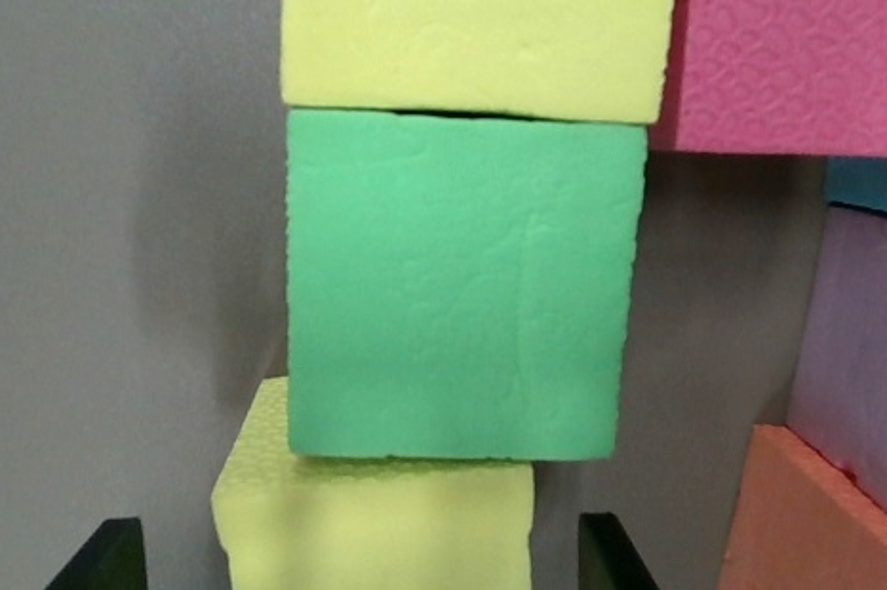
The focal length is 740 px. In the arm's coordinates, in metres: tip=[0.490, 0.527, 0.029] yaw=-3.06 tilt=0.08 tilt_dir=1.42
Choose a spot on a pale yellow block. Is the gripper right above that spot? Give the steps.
Pale yellow block: pixel (379, 573)
Going straight down, the gripper lands at: (363, 526)
Gap right in the picture ≈ 0.006 m
Gap up in the picture ≈ 0.009 m, after correcting for the viewing angle (in raw pixels, the point is below the landing spot)
Picture right, in the arm's axes = (cos(yaw), sin(yaw)) = (cos(-3.06), sin(-3.06)) = (-0.997, -0.082)
Picture up, in the arm's axes = (-sin(yaw), cos(yaw)) = (0.082, -0.997)
Move = gap right × picture right + gap up × picture up = 0.006 × (-0.997, -0.082) + 0.009 × (0.082, -0.997) = (-0.005, -0.009) m
Target = tip + move = (0.490, 0.527) + (-0.005, -0.009) = (0.485, 0.518) m
Distance to move = √((-0.005)² + (-0.009)²) = 0.010 m
Lined up (within 0.02 m)? 0.010 < 0.02, so yes
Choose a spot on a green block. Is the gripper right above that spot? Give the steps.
Green block: pixel (465, 246)
Going straight down, the gripper lands at: (363, 526)
Gap right in the picture ≈ 0.021 m
Gap up in the picture ≈ 0.069 m
Picture right, in the arm's axes = (cos(yaw), sin(yaw)) = (cos(-3.06), sin(-3.06)) = (-0.997, -0.082)
Picture up, in the arm's axes = (-sin(yaw), cos(yaw)) = (0.082, -0.997)
Move = gap right × picture right + gap up × picture up = 0.021 × (-0.997, -0.082) + 0.069 × (0.082, -0.997) = (-0.015, -0.071) m
Target = tip + move = (0.490, 0.527) + (-0.015, -0.071) = (0.475, 0.456) m
Distance to move = √((-0.015)² + (-0.071)²) = 0.073 m
Lined up (within 0.02 m)? 0.073 ≥ 0.02, so no
